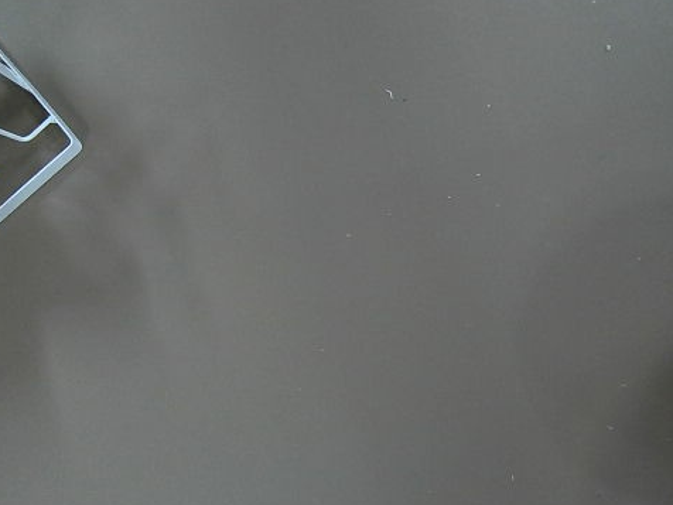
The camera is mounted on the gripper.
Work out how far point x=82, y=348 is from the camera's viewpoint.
Estimated at 0.462 m.
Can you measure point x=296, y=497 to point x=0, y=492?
Close to 0.206 m.
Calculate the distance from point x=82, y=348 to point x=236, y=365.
roughly 0.110 m
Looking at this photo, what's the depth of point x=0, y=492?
Roughly 0.455 m.
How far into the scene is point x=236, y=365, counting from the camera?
About 0.451 m.
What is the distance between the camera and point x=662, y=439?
0.421 m from the camera.
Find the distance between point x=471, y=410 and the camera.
About 0.434 m from the camera.
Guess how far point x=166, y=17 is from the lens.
It's 0.483 m away.
